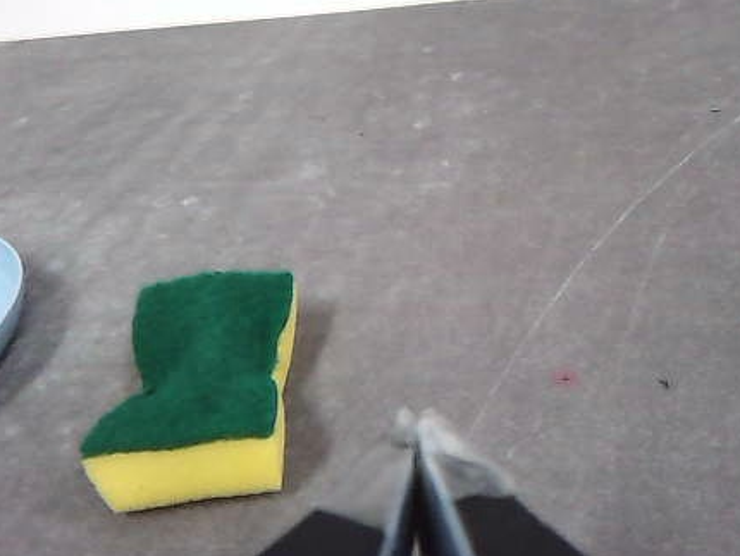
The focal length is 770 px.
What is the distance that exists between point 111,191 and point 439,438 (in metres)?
0.447

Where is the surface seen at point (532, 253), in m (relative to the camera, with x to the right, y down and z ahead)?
(0.081, -0.012, 0.382)

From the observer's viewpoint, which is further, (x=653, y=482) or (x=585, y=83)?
(x=585, y=83)

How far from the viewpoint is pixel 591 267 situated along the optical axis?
364 mm

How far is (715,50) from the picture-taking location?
55.8 centimetres

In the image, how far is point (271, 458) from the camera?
27.2cm

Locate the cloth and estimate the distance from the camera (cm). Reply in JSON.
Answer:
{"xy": [200, 389], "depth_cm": 28.7}

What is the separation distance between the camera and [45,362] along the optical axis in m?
0.375

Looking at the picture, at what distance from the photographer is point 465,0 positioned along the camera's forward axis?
758 mm

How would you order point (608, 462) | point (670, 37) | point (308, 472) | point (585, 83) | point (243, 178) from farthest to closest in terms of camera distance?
point (670, 37) → point (585, 83) → point (243, 178) → point (308, 472) → point (608, 462)

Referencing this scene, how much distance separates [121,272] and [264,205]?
0.298 ft

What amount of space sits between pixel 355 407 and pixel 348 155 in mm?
237

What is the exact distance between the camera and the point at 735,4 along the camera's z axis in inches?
24.96

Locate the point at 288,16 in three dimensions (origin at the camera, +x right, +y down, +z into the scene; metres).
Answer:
(-0.082, -0.266, 0.801)

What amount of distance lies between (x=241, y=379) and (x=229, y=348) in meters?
0.022

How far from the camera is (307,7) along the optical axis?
792mm

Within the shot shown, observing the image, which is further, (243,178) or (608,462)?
(243,178)

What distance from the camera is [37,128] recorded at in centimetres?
63.7
